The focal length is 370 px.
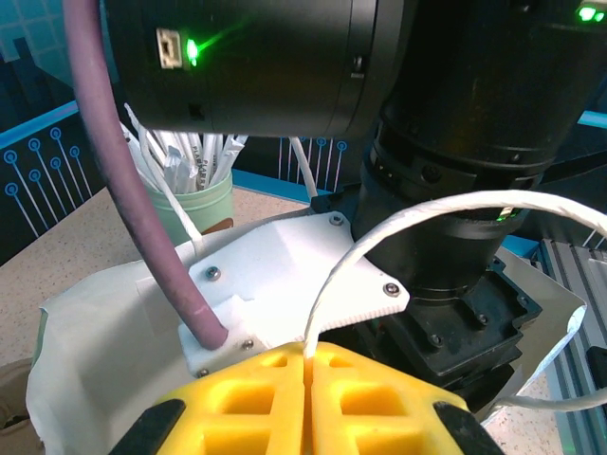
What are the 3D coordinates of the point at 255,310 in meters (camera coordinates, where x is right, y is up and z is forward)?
(-0.015, -0.027, 0.118)

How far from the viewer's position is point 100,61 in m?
0.076

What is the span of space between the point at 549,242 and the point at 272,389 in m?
0.687

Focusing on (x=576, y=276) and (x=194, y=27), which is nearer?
(x=194, y=27)

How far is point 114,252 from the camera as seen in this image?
528mm

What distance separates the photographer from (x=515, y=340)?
131 mm

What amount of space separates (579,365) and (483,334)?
425 mm

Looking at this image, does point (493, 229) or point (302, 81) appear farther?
point (493, 229)

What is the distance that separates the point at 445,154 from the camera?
103 millimetres

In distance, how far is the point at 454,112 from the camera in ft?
0.314

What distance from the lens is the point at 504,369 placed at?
0.153 m

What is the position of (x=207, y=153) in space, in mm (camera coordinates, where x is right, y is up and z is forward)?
(-115, 88, 439)

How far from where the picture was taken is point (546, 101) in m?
0.089

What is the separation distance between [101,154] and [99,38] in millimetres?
24

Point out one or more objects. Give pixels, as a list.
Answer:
- white cord handle (398,223)

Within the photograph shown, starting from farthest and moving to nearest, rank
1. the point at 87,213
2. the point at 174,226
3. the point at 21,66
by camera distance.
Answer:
the point at 87,213 → the point at 21,66 → the point at 174,226

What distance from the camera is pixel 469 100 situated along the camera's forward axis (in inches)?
3.64

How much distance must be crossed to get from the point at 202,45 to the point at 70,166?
1.970 ft
